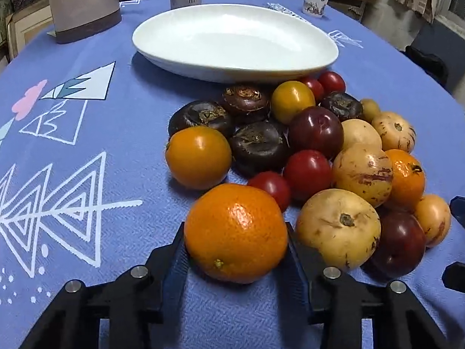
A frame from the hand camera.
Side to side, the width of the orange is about 4.4 centimeters.
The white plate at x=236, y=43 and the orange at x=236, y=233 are 27.4 centimeters apart.
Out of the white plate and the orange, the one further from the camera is the white plate.
